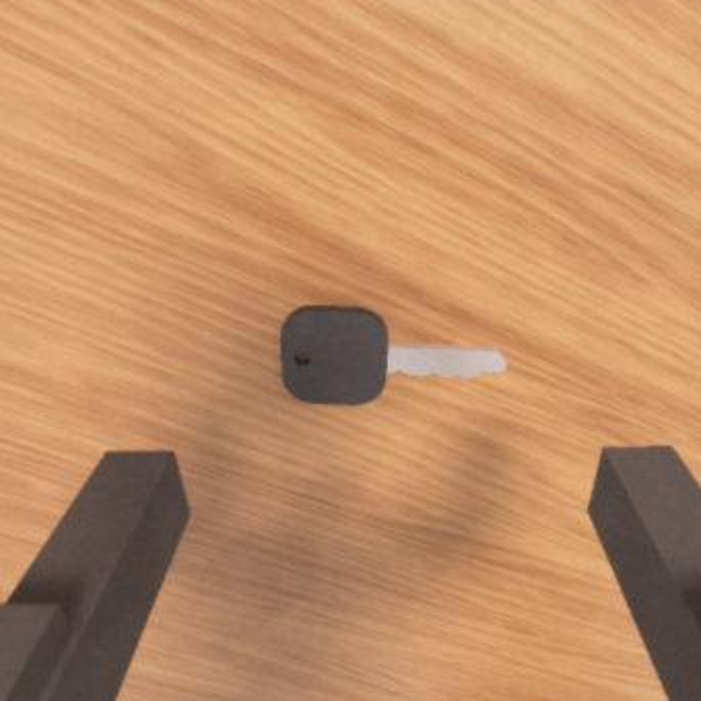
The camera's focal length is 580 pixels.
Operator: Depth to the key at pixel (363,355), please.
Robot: 15.0 cm
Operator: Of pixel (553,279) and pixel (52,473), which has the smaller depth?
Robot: Pixel (553,279)
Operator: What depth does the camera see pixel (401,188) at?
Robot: 13.3 cm
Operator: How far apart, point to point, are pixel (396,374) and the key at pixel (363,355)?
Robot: 1.2 cm
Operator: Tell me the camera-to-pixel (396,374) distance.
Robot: 15.6 cm
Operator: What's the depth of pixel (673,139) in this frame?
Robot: 12.6 cm
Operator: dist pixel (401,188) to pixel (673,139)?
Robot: 5.9 cm
